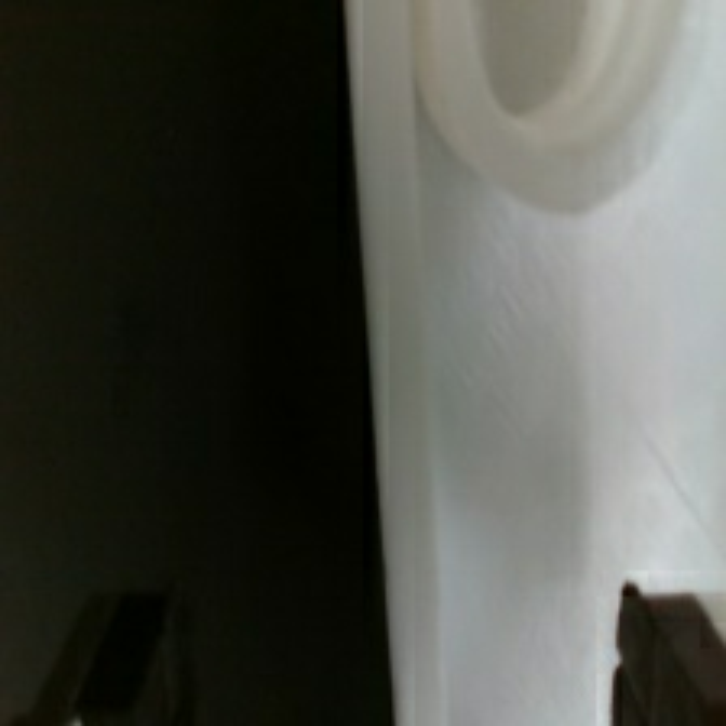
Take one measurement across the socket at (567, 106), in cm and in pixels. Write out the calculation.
Actual size ~ 4.4 cm
Edges: (426, 106), (682, 106)
Apparent size = 682 - 426 = 256 px
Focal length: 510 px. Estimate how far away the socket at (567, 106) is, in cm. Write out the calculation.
Distance = focal length * actual size / apparent size = 510 * 4.4 / 256 = 8.8 cm
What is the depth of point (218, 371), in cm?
9.0
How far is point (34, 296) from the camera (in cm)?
8.7
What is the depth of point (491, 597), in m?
0.10
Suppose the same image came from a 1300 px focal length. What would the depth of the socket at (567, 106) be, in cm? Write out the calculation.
Distance = focal length * actual size / apparent size = 1300 * 4.4 / 256 = 22.3 cm
